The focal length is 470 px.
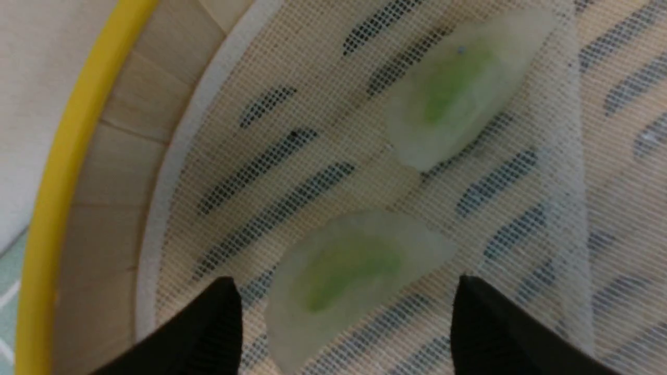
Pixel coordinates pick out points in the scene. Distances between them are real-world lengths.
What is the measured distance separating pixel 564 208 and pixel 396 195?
41mm

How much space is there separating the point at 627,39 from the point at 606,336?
7.3 cm

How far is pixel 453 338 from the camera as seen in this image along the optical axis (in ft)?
0.38

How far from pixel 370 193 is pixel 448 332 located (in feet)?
0.13

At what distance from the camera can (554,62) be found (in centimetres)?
11.8

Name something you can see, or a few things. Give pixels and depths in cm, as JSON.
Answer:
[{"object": "pale green dumpling", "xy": [344, 270], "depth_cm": 12.0}]

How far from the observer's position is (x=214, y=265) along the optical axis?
4.80 inches

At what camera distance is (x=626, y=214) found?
0.372 ft

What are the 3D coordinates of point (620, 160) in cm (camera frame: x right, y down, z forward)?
(6.9, -0.8, 11.5)

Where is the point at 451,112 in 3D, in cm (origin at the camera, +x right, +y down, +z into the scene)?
(2.9, -2.0, 11.9)

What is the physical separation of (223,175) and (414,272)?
0.06 m

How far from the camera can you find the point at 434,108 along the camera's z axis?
4.70 inches

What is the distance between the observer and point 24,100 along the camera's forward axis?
0.447ft

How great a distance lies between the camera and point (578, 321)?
11.4cm

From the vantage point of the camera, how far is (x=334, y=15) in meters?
0.12
